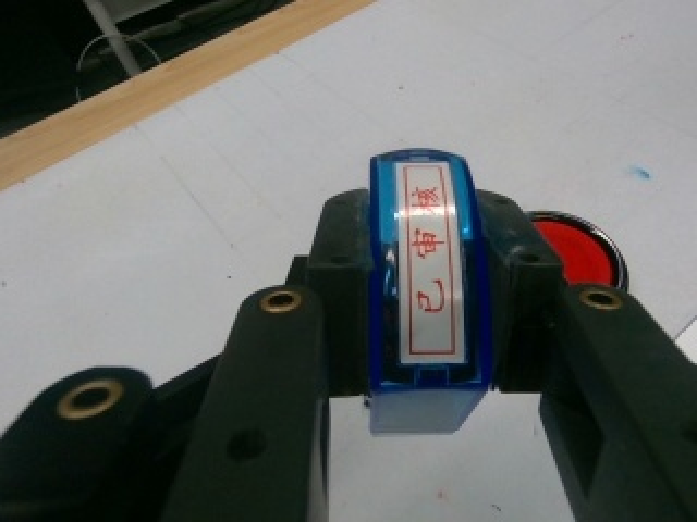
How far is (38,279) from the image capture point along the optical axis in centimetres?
27.5

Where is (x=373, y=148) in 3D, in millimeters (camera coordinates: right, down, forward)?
(16, -69, 292)

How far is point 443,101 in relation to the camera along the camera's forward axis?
1.012ft

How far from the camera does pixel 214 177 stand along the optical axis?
0.30 metres

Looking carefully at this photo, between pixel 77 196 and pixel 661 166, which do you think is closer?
pixel 661 166

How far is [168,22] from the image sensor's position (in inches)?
62.22

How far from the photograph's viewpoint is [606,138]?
0.27m

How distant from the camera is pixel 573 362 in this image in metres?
0.07

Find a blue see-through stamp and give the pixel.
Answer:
(432,316)

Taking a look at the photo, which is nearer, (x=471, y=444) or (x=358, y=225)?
(x=358, y=225)

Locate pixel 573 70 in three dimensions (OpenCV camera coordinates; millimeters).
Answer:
(152, -129, 305)

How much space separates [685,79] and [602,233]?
0.520 ft

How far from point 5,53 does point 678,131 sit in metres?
1.66

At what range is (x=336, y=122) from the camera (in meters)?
0.31

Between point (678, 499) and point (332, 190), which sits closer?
point (678, 499)

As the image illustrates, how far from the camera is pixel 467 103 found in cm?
30.3

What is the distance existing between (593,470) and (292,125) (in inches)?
11.42

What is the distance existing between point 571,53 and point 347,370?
0.32 meters
